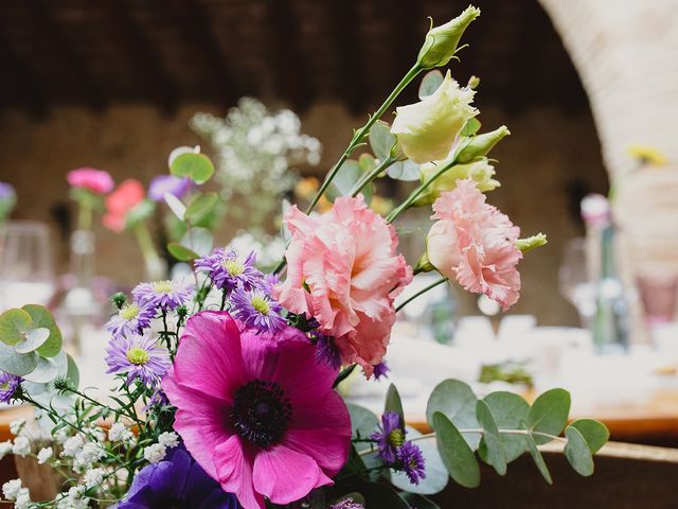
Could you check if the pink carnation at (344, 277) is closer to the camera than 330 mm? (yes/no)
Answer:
no
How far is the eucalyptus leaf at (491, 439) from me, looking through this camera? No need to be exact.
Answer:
488 mm
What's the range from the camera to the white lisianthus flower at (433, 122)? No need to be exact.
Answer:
451 mm
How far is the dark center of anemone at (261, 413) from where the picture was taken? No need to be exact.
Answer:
446 mm
